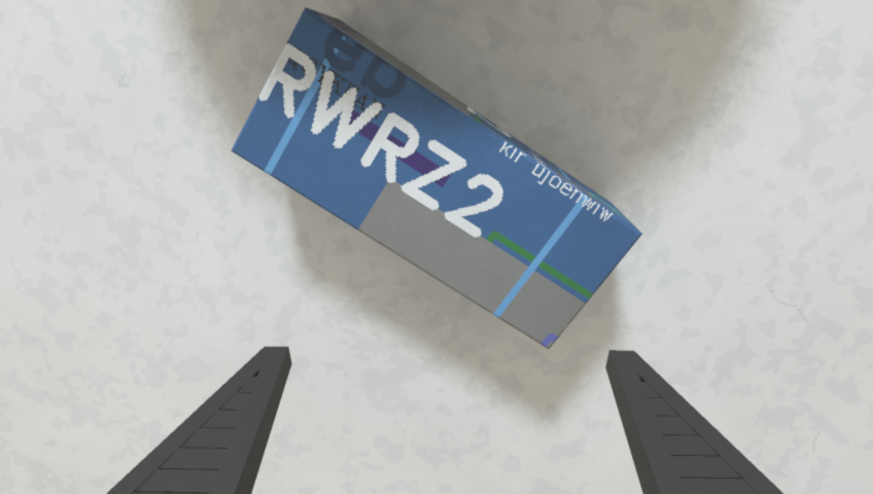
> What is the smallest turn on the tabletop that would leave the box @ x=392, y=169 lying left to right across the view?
About 33 degrees
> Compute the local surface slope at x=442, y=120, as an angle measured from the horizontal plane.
About 0 degrees
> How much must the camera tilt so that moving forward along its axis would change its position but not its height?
About 72 degrees
